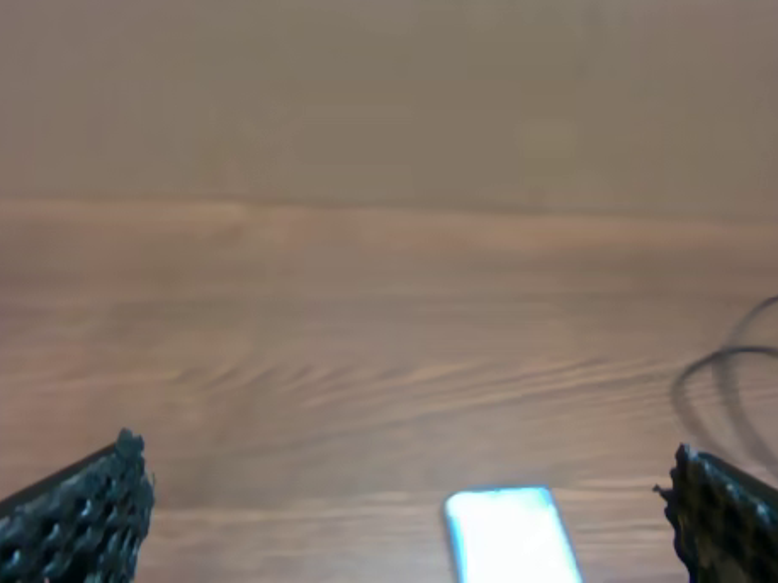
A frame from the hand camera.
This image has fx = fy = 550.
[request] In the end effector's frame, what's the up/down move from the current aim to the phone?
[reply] down: 25.1cm
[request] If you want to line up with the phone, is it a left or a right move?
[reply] right
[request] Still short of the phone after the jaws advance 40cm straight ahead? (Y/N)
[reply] N
